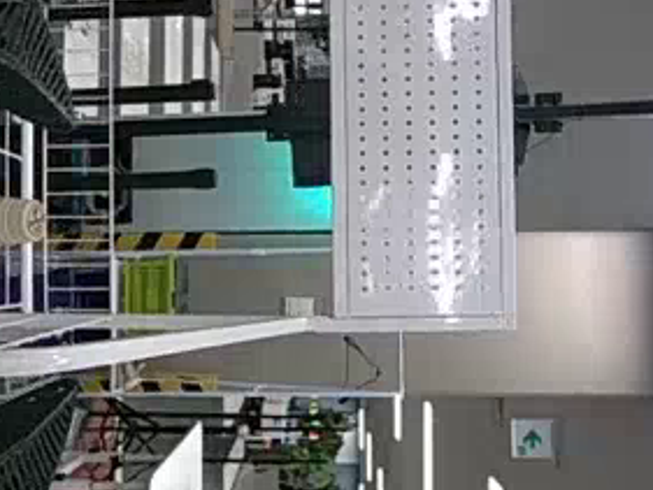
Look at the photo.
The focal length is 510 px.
The depth of point (284, 193) is 227 cm.
Looking through the camera, point (242, 70) is about 732 cm away.
Of point (563, 24) and point (621, 247), the camera is farther from point (563, 24).
Comparing how far point (614, 437) and point (333, 384) are from the camera, the farther is point (614, 437).
